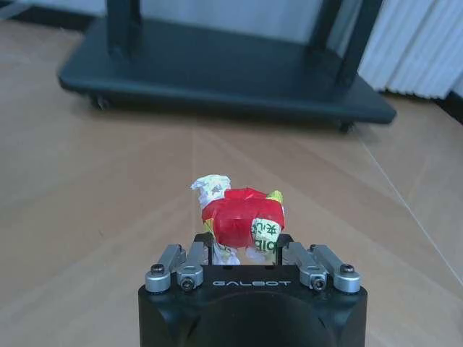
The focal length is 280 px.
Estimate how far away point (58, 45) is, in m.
0.757
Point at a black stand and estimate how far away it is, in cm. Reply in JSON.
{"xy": [131, 58], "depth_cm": 57.7}
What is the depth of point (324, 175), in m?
0.547
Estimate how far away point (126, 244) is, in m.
0.361
